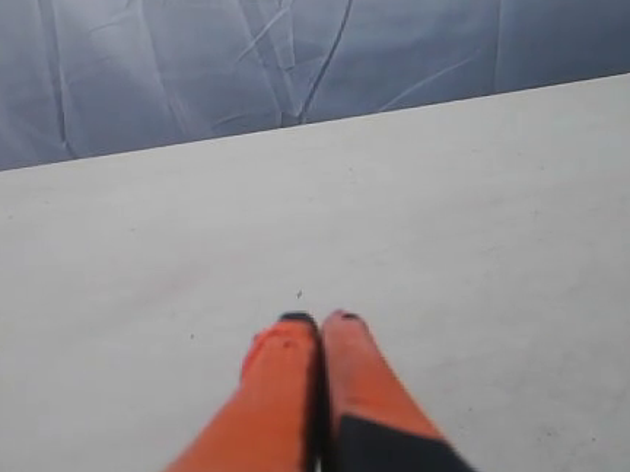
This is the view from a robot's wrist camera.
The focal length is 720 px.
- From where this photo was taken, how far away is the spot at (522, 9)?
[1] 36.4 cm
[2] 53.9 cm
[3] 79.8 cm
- 3
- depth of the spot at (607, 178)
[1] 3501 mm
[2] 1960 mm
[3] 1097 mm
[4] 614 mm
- 4
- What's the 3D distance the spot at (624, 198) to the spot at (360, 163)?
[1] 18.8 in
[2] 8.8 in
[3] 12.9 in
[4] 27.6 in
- 2
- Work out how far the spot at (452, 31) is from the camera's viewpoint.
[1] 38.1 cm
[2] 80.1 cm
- 2
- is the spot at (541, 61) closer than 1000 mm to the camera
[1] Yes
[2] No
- 1
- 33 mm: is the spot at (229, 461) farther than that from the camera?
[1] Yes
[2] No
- 1
